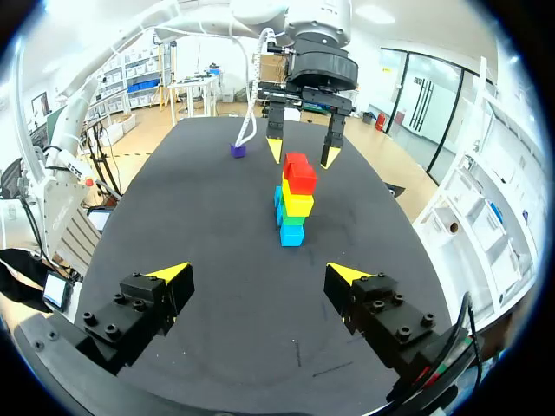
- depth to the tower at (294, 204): 9 in
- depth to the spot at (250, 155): 19 in
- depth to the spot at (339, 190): 16 in
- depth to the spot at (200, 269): 9 in
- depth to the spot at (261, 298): 9 in
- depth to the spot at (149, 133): 87 in
